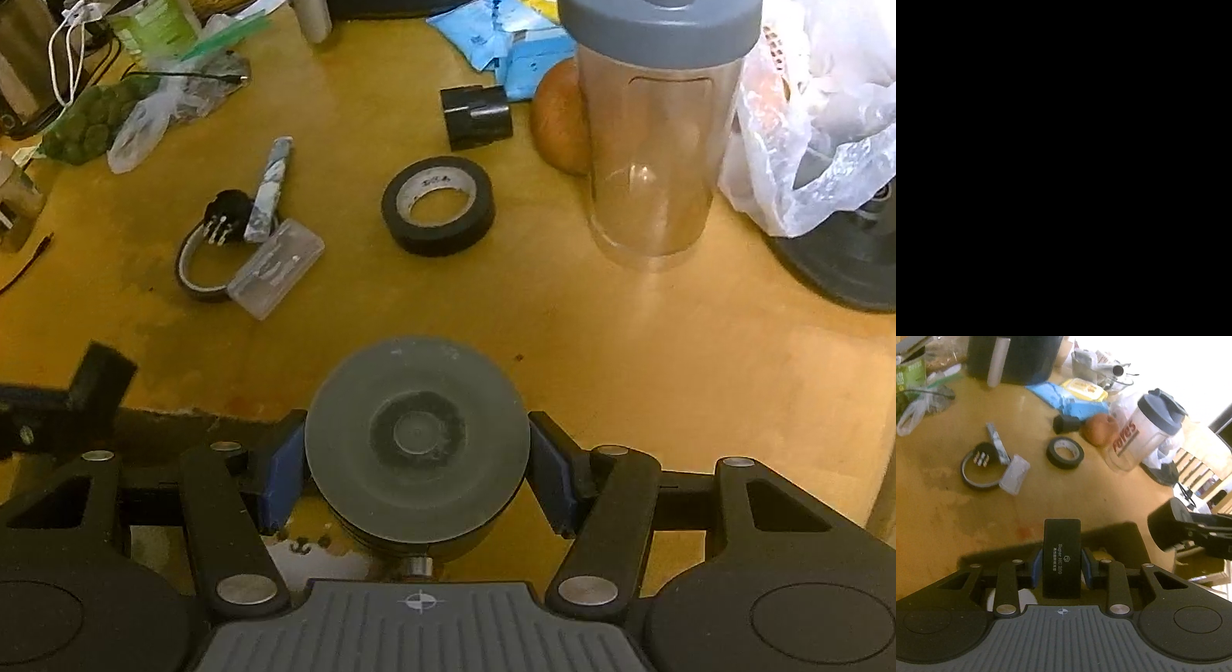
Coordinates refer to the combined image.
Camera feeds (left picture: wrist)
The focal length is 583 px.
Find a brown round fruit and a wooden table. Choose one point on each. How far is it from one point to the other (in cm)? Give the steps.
Brown round fruit: at (562, 129), depth ≈ 34.3 cm
Wooden table: at (582, 304), depth ≈ 32.2 cm
Gap across the image ≈ 10.6 cm
Depth gap = 34.3 - 32.2 = 2.1 cm
Straight-line distance = √(gap across the image² + depth gap²) = √(10.6² + 2.1²) = 10.8 cm
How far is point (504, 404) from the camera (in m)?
0.127
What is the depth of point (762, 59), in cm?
25.3
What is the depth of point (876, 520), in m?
0.211
